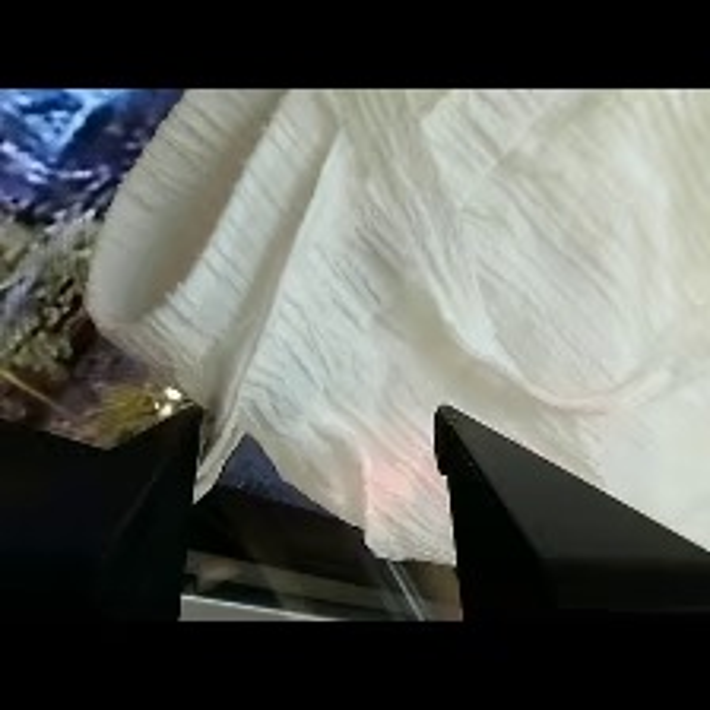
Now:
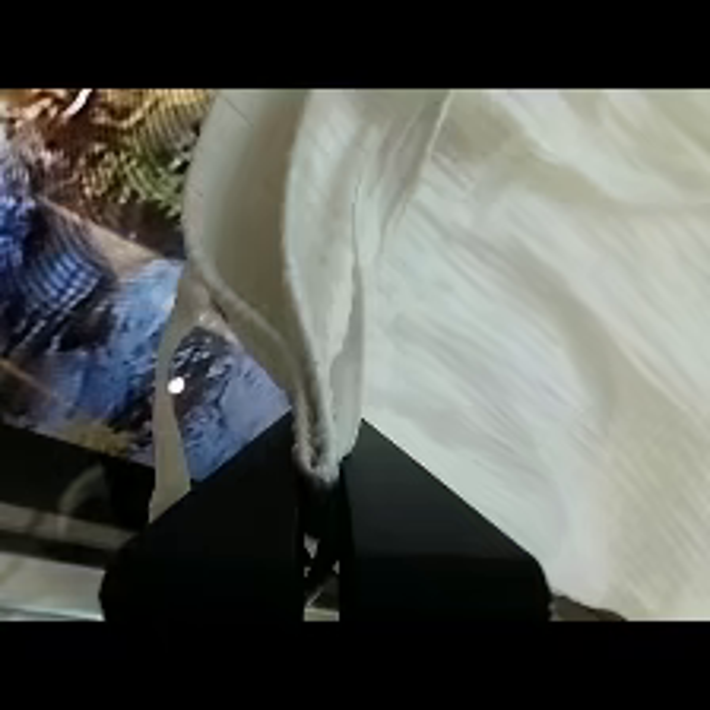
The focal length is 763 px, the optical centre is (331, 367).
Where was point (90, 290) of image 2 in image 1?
moved
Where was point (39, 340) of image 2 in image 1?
moved
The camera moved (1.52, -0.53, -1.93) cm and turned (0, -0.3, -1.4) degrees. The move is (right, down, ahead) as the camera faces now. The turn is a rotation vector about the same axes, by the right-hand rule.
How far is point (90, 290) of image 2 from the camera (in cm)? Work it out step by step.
Match in image 1: it moved, so can't triangulate
Estimated depth ≈ 20.1 cm
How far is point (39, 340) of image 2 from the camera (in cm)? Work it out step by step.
Match in image 1: it moved, so can't triangulate
Estimated depth ≈ 20.5 cm
